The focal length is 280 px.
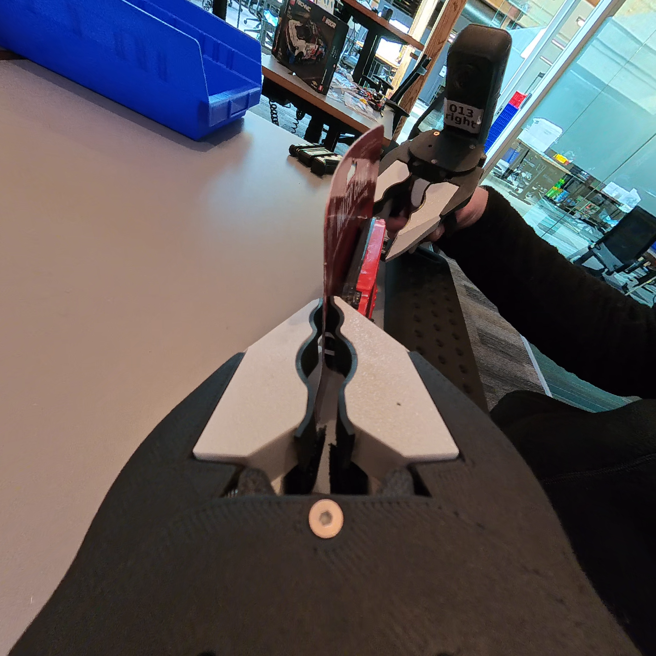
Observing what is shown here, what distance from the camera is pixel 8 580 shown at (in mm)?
105

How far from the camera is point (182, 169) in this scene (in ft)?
1.046

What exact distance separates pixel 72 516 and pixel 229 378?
4.43 inches

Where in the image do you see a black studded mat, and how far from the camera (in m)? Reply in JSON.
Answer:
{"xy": [426, 312], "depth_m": 0.296}

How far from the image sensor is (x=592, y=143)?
2.835m

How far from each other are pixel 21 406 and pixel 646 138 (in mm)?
4144

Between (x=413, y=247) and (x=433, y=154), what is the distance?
92 millimetres

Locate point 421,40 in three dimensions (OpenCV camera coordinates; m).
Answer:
(1.550, -4.775, 4.566)

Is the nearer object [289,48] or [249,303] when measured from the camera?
[249,303]

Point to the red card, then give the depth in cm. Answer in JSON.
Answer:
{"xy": [349, 199], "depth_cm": 15.3}

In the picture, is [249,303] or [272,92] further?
[272,92]

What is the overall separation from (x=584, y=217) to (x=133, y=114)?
5396mm

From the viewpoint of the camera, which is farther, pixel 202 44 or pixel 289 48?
pixel 289 48

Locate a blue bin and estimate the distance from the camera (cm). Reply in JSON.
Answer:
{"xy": [142, 60], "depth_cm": 31.3}

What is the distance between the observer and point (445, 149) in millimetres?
282

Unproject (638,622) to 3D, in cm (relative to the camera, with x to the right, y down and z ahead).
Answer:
(18.6, 17.6, 16.4)

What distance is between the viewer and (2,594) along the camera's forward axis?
10.2cm

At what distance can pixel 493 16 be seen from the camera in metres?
4.330

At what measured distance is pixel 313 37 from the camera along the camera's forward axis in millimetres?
1304

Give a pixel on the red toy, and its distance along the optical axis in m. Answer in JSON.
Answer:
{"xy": [371, 262], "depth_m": 0.181}

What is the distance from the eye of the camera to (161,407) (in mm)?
161

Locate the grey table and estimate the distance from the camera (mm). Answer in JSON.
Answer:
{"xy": [142, 248], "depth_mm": 227}
